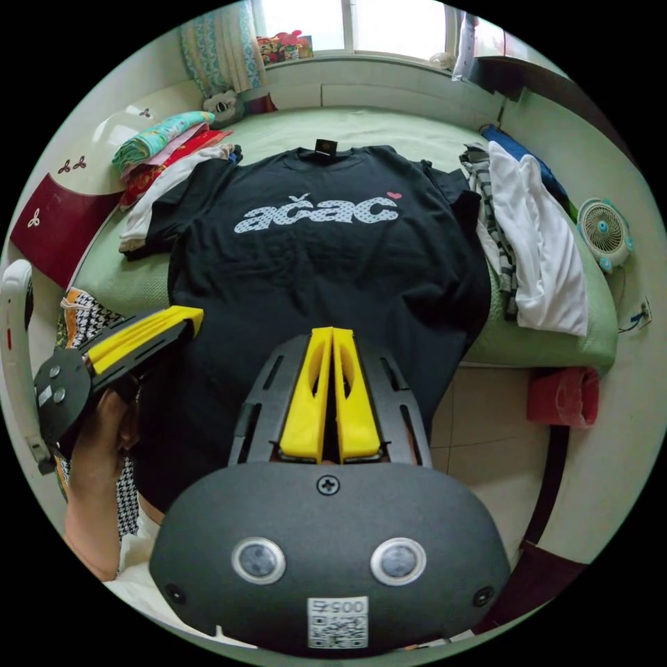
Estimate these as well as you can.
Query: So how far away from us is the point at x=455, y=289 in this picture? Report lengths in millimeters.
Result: ~283 millimeters
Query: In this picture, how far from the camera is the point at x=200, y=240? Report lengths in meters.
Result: ~0.365 meters
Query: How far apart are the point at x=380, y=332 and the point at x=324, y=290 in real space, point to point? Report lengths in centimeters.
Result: ~11.1 centimeters
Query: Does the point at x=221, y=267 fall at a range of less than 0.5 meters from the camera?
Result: yes
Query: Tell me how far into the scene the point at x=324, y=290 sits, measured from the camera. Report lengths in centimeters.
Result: ~29.7 centimeters
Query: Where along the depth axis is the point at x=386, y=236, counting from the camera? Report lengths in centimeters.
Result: ~31.9 centimeters
